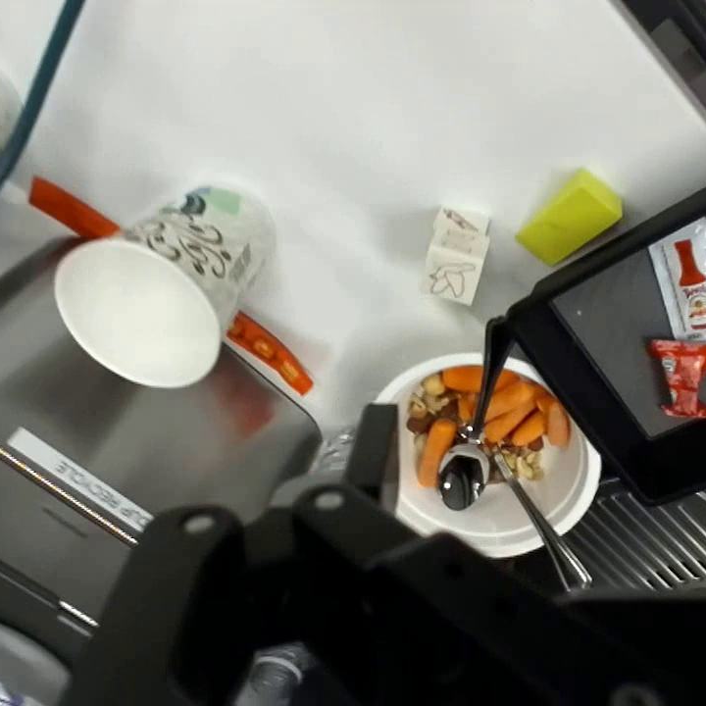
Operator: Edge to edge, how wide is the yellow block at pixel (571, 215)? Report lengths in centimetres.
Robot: 3.4 cm
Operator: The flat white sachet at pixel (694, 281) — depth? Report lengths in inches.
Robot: 16.2 in
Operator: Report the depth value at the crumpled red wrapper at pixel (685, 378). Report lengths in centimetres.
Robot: 43.9 cm
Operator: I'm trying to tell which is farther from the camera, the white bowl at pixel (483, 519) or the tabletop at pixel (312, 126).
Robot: the white bowl
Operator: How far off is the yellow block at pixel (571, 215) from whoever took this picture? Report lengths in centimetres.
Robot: 40.7 cm
